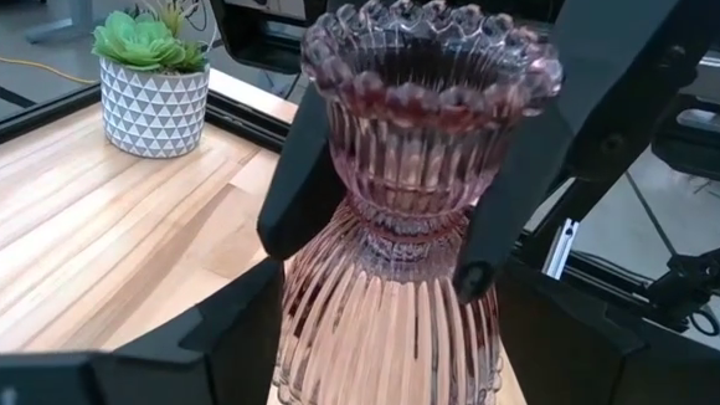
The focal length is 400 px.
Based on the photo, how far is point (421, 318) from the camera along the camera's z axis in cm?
8.6

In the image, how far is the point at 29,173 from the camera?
18.21 inches

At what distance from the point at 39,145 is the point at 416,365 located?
60.0 centimetres

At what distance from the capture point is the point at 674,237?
2930 millimetres

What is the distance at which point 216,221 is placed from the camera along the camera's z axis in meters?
0.51

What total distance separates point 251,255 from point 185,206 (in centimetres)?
11.0

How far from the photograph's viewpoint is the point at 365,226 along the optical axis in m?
0.09

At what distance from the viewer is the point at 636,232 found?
2775 mm

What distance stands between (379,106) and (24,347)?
0.41 m

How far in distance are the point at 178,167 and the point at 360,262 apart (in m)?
0.54

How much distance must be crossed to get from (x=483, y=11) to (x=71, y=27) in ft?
10.00

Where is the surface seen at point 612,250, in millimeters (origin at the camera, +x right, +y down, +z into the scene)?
(1558, 296, 2478)

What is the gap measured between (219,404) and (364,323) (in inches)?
1.34

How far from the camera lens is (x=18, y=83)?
1896 mm

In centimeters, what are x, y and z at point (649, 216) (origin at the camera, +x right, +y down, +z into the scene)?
(221.4, 11.0, 307.1)

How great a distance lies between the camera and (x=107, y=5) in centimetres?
275.9

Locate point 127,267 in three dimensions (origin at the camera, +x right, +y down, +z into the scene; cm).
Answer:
(-24.4, 6.9, 41.5)

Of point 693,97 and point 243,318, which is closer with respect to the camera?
point 243,318

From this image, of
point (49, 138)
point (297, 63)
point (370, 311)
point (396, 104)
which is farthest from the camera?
point (49, 138)

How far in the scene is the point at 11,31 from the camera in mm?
2211

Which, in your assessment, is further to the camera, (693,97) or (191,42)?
(191,42)

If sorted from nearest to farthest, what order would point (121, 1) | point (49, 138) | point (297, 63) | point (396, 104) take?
point (396, 104), point (297, 63), point (49, 138), point (121, 1)

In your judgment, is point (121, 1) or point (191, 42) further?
point (121, 1)
